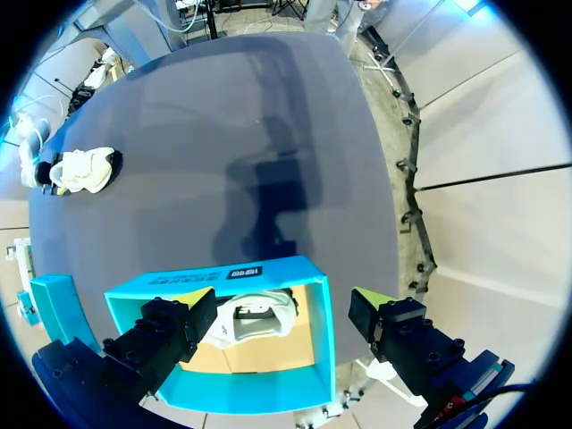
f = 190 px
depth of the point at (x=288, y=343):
0.362 m.
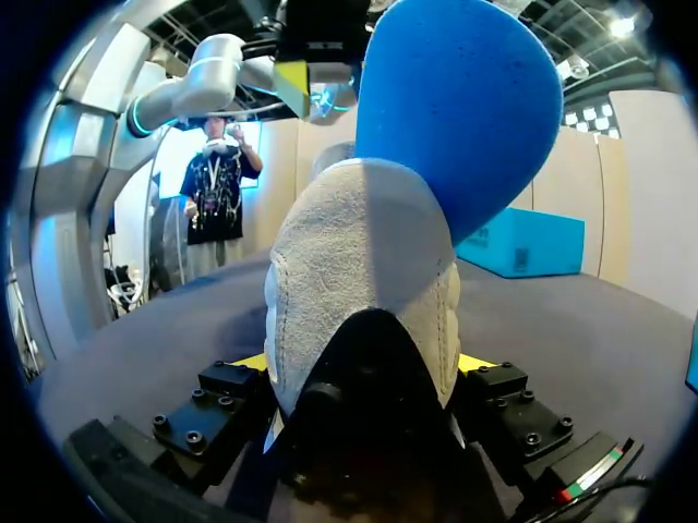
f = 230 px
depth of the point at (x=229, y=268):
0.490 m.
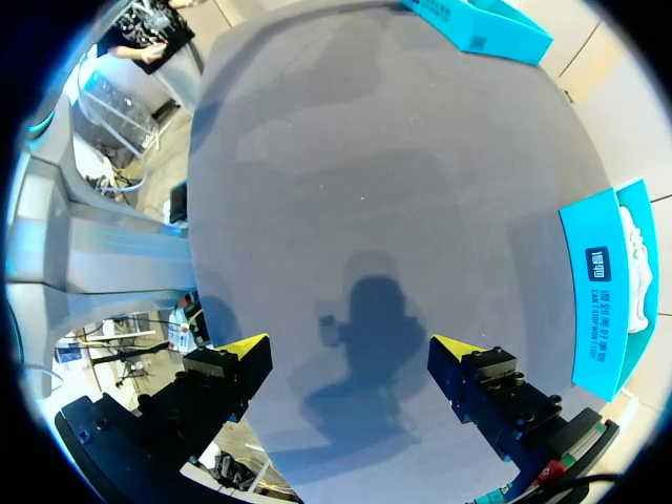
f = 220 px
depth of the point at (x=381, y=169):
0.290 m.
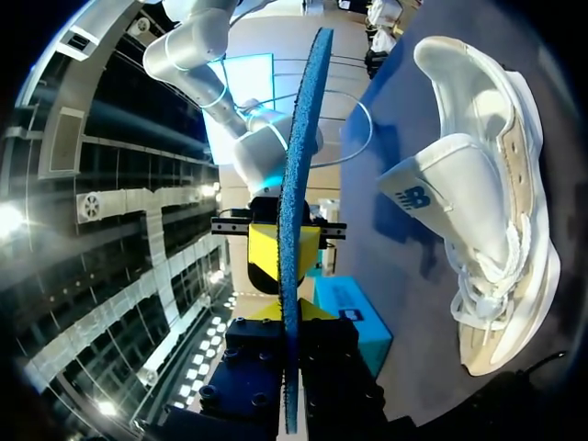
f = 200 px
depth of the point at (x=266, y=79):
1.218 m.
